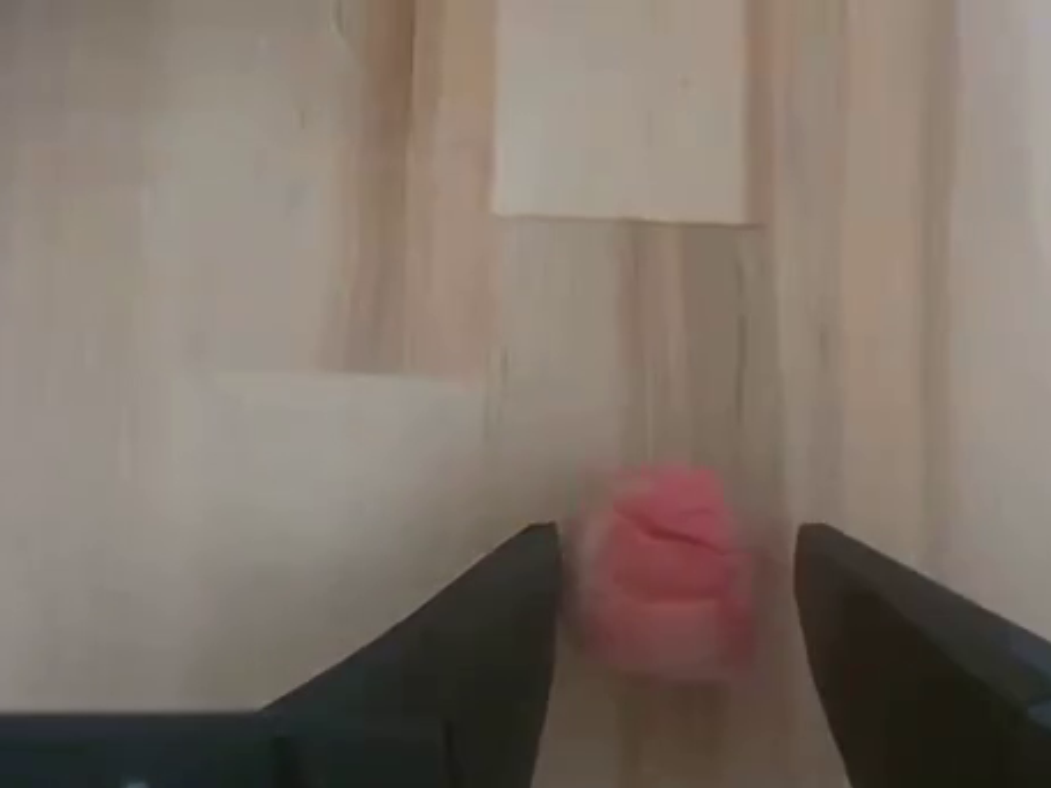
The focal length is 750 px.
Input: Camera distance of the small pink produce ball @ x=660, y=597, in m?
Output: 0.101
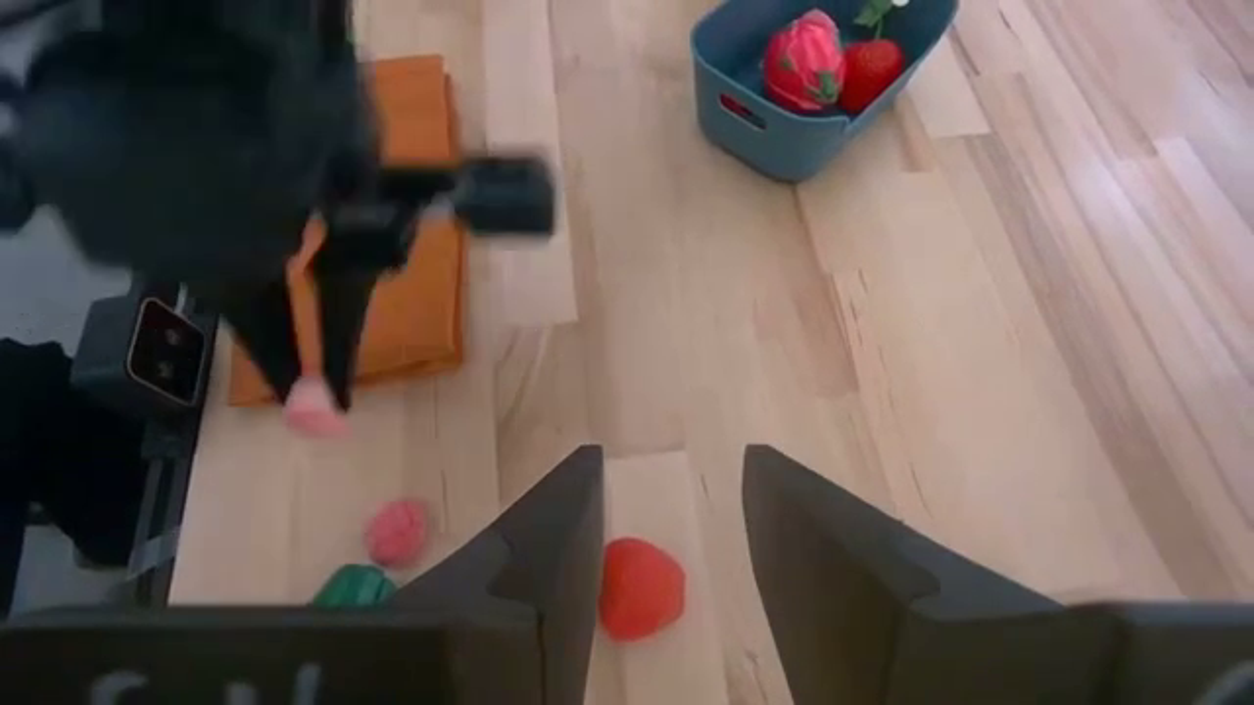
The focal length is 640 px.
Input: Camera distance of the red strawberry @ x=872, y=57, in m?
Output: 0.380
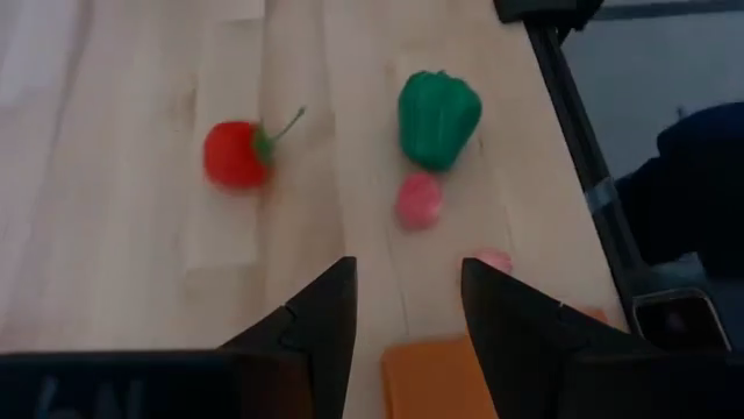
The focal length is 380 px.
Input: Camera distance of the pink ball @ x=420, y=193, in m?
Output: 0.214
